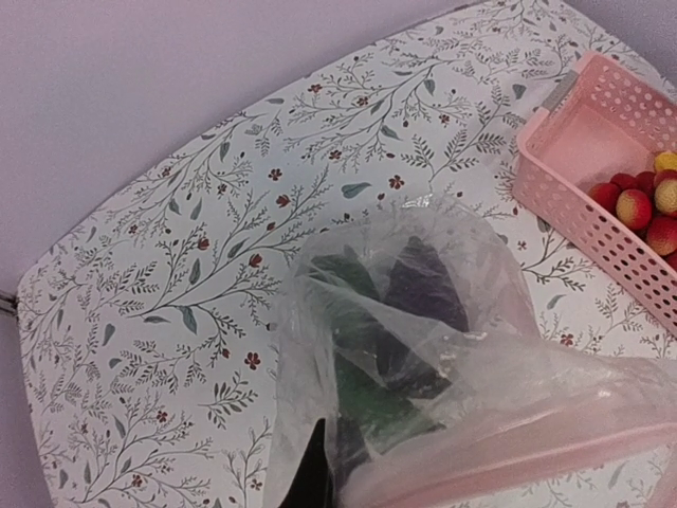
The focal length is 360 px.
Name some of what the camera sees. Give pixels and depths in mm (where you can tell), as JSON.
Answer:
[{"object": "bag", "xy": [444, 319]}, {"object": "pink basket", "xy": [571, 202], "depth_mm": 267}, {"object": "pinkish zipper", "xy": [508, 438]}]

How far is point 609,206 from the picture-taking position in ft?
0.926

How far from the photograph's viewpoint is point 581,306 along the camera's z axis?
28.7cm

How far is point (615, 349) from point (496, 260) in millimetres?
152

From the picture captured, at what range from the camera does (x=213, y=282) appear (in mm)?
379

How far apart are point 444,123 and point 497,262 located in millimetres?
183

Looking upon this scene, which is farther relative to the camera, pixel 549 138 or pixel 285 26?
pixel 285 26

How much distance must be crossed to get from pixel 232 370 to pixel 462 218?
276mm

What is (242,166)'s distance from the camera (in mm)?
432

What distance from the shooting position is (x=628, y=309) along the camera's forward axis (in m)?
0.272

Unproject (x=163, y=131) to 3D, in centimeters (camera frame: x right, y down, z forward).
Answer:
(-24.2, -16.6, 45.2)

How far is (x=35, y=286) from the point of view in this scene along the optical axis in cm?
45.3

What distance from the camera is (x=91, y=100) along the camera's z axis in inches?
13.88

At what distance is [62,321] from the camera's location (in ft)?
1.348

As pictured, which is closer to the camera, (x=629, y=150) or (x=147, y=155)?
(x=629, y=150)

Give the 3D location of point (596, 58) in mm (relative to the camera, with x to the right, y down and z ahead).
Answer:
(298, -218, 298)

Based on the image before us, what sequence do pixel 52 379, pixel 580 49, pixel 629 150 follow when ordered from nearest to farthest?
pixel 629 150
pixel 52 379
pixel 580 49

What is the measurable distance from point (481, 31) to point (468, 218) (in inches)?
13.10
